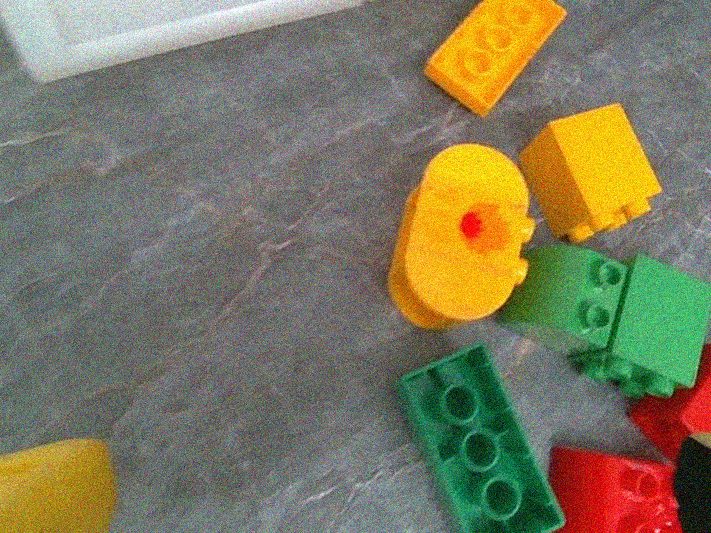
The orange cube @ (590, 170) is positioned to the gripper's right.
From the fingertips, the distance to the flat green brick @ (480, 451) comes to 0.107 metres.
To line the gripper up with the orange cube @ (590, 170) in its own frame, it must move 0.008 metres up.
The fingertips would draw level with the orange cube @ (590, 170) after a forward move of 0.134 metres.
